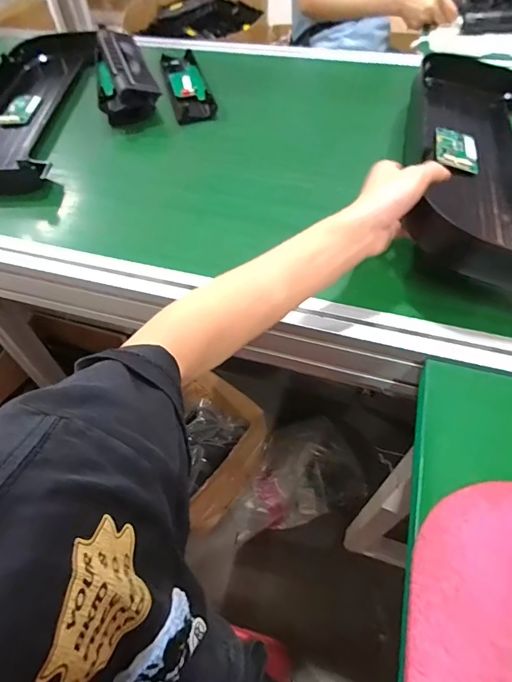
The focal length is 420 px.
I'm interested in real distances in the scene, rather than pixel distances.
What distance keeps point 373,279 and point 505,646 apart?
31.7 cm

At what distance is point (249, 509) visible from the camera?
108.0 centimetres

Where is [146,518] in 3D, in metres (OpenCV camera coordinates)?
(-0.057, 0.092, 0.221)

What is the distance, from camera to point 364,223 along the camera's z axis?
1.199ft

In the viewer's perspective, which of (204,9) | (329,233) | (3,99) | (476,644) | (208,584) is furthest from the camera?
(204,9)

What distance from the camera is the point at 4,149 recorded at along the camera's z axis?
645 mm

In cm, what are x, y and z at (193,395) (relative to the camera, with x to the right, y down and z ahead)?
(-16.9, 14.5, 113.1)

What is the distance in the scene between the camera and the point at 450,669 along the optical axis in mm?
271

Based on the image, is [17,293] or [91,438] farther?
[17,293]

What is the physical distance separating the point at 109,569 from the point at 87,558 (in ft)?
0.050

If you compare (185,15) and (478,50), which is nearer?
(478,50)

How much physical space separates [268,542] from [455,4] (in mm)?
1220

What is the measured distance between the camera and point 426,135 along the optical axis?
57.6 centimetres

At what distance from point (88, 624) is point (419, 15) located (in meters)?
1.088

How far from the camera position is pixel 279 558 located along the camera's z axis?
1035mm

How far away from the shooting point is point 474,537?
313mm

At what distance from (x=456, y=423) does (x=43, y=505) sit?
329 millimetres

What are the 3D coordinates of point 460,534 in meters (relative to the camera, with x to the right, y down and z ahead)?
(0.146, 0.137, 0.314)

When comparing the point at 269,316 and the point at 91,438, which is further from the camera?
the point at 269,316

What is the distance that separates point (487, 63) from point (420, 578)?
0.841 metres

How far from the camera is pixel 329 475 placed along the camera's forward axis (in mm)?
1078

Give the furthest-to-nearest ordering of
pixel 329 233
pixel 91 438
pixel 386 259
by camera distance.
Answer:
pixel 386 259 > pixel 329 233 > pixel 91 438

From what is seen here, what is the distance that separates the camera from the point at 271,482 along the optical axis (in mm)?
1064
